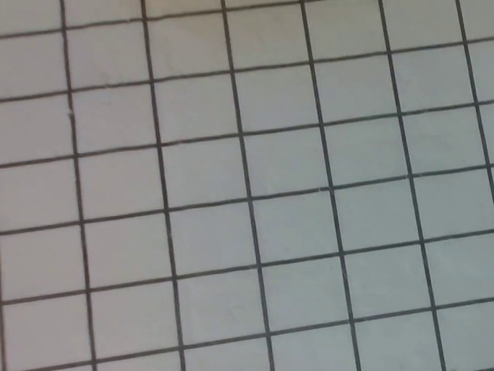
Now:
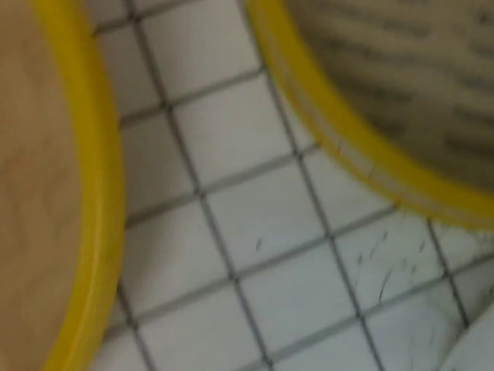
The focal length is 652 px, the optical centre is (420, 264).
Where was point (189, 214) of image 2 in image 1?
out of view
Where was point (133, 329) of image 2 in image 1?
out of view
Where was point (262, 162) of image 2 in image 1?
out of view
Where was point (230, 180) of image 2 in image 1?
out of view
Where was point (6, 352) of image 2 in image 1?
out of view
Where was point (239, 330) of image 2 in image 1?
out of view
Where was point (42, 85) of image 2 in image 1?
out of view
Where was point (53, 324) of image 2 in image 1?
out of view
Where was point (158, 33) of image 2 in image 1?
out of view
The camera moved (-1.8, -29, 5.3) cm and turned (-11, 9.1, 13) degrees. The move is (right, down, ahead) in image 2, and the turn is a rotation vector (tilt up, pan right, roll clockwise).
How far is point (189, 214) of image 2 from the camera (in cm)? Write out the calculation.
Same point in image 1: out of view, so can't triangulate
Depth ≈ 30.3 cm
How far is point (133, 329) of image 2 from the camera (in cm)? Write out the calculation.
Same point in image 1: out of view, so can't triangulate
Depth ≈ 29.8 cm
